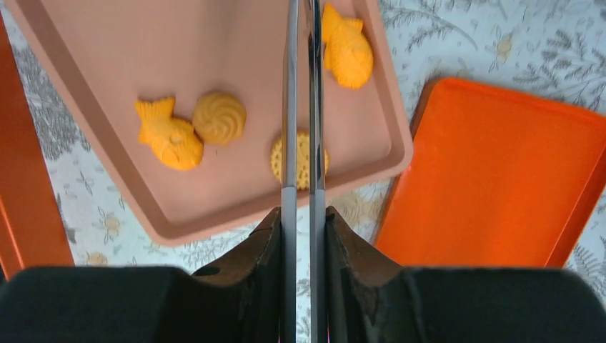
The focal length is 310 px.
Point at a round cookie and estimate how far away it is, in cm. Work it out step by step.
Pixel: (219, 112)
Endpoints: (194, 113), (244, 123)
Size in pixels = sqrt((244 - 194)**2 + (123 - 113)**2) = 51 px
True size ~ 3.8 cm
Distance = focal length * true size / size in pixels = 310 * 3.8 / 51 = 23.1 cm
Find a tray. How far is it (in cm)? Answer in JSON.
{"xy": [135, 49], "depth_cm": 22.7}
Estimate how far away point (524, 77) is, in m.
0.275
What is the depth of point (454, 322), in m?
0.030
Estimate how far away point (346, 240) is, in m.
0.099
